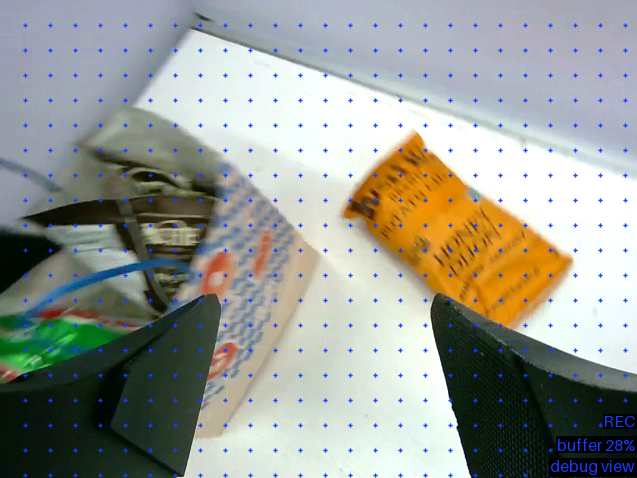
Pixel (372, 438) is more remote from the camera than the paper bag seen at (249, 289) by 88 millimetres.
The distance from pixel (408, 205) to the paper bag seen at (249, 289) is 221 millimetres.
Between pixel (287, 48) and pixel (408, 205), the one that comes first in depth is pixel (408, 205).
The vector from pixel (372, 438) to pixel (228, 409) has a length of 181 millimetres.
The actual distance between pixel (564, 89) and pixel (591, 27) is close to 88 millimetres.
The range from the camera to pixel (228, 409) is 484 millimetres.
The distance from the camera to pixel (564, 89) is 482 millimetres.
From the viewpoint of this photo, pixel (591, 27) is 402 millimetres away.
